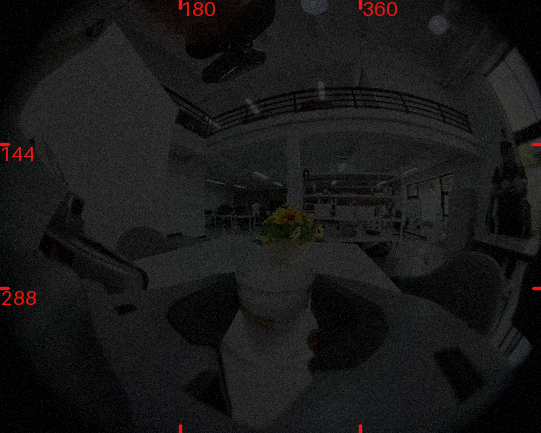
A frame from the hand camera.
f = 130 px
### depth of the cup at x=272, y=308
About 0.07 m.

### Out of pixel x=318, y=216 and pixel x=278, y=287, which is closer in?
Pixel x=278, y=287.

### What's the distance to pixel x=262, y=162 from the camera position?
About 4.36 m.

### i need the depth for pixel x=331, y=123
About 1.95 m.

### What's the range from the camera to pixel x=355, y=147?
About 2.60 m.

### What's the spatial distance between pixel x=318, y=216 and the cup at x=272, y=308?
About 2.45 m.

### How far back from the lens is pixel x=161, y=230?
About 0.99 m.

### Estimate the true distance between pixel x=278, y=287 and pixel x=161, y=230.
About 1.41 m.

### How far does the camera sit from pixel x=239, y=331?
About 0.14 m.

